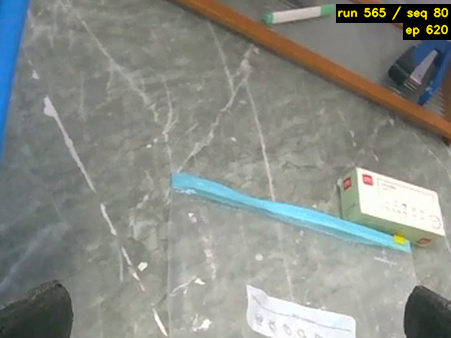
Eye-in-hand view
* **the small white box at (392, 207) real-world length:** 12.3cm
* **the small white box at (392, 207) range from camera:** 58.3cm
